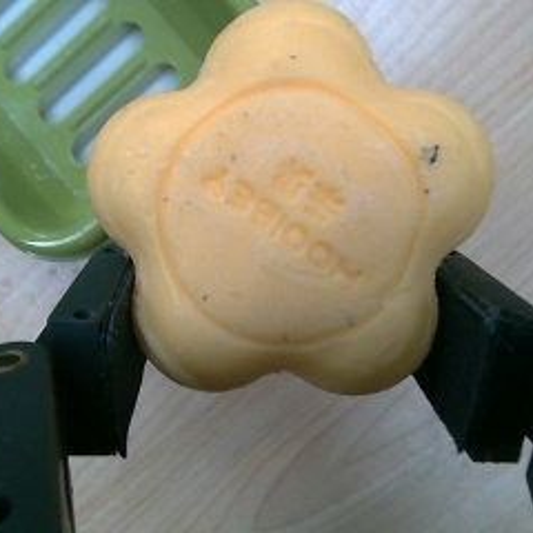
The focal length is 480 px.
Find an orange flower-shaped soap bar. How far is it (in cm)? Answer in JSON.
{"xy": [292, 178], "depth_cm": 6.4}
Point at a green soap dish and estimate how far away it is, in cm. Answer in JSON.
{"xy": [7, 74], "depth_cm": 15.2}
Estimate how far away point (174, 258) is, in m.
0.069
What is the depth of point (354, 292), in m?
0.067
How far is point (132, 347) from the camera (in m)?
0.081
